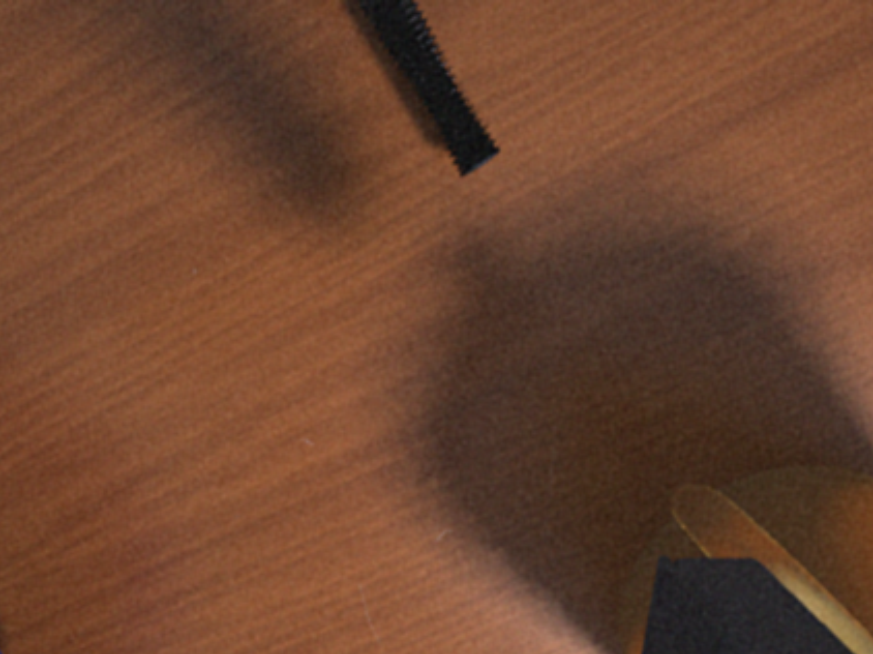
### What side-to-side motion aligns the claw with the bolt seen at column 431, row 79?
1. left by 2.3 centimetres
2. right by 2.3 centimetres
2.

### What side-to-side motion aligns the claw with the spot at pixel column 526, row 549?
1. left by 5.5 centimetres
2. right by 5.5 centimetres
2.

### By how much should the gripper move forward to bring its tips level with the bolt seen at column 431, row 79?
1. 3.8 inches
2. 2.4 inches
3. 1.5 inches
2.

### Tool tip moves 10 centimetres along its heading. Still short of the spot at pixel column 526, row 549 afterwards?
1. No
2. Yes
1.

